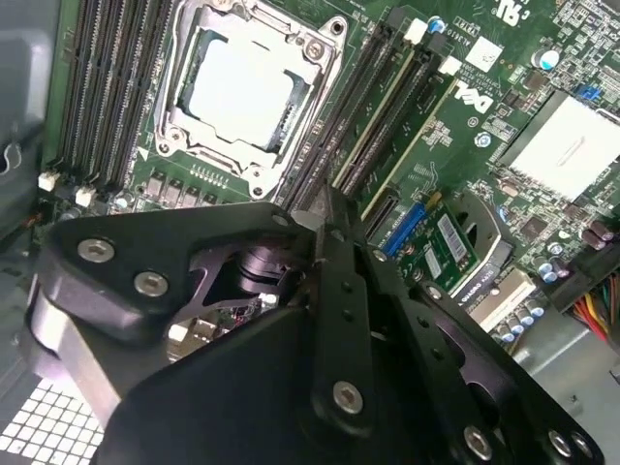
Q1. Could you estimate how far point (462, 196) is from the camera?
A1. Its depth is about 19.2 cm.

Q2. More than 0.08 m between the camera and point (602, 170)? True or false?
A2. True.

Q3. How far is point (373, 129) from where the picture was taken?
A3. Close to 19.5 cm.

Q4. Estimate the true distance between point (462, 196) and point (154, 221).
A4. Roughly 15.3 cm in a straight line.

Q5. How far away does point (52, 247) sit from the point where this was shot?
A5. The depth is 7.0 cm.

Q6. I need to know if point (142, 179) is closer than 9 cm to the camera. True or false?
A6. False.

